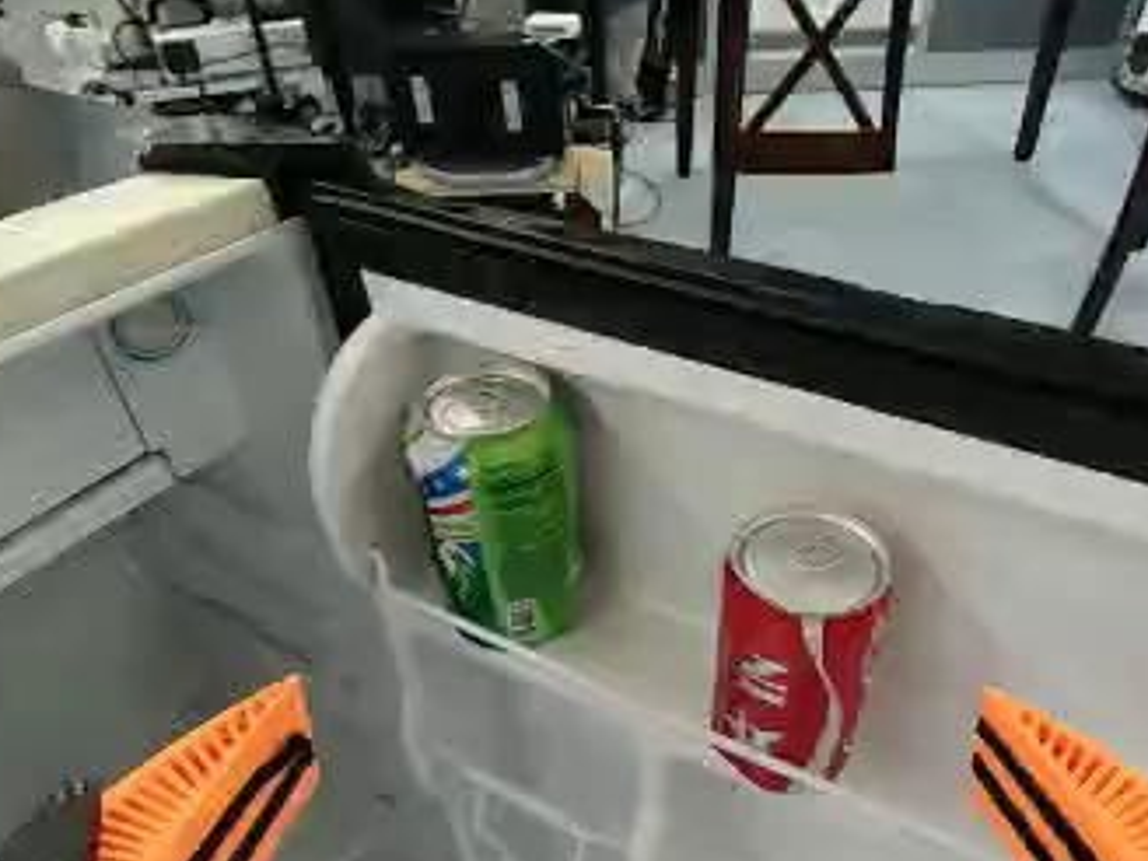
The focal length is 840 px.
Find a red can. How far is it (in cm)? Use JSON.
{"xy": [796, 656], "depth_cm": 27.1}
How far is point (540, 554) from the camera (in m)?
0.343
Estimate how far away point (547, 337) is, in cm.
32.0
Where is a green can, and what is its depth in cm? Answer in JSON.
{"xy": [505, 519], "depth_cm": 32.3}
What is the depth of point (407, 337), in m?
0.345
